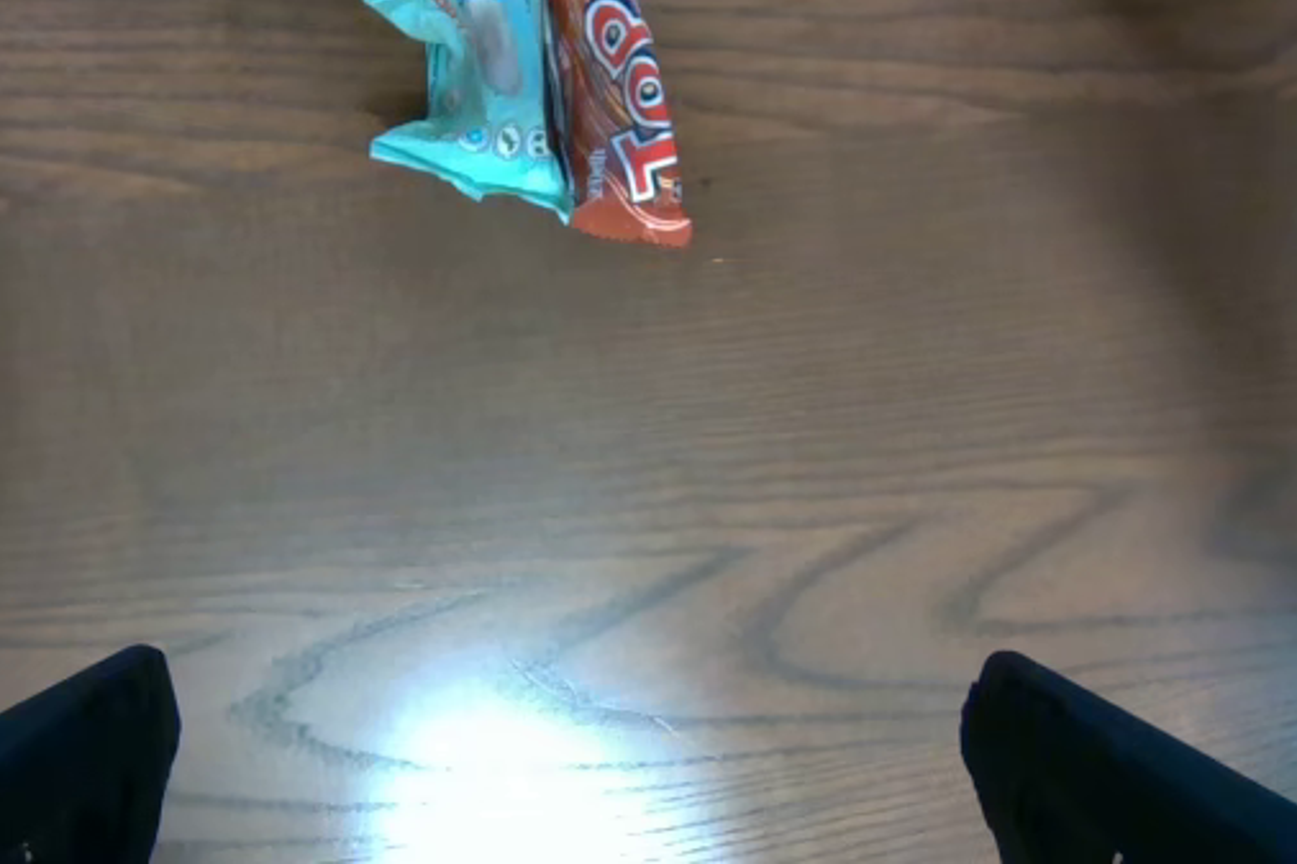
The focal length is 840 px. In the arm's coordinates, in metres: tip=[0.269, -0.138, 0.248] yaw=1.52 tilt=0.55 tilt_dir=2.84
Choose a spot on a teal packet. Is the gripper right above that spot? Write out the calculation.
Teal packet: at (465, 3)
Going straight down, the gripper lands at: (468, 529)
Offset right in the picture ≈ -0.007 m
Offset up in the picture ≈ 0.203 m
Picture right, in the arm's axes = (cos(yaw), sin(yaw)) = (cos(1.52), sin(1.52)) = (0.051, 0.999)
Picture up, in the arm's axes = (-sin(yaw), cos(yaw)) = (-0.999, 0.051)
Move = offset right * picture right + offset up * picture up = -0.007 * (0.051, 0.999) + 0.203 * (-0.999, 0.051) = (-0.203, 0.003) m
New position = tip + move = (0.269, -0.138) + (-0.203, 0.003) = (0.066, -0.135) m
Length of the move = sqrt((-0.203)^2 + 0.003^2) = 0.203 m
Lined up (within 0.02 m)? 0.203 >= 0.02, so no
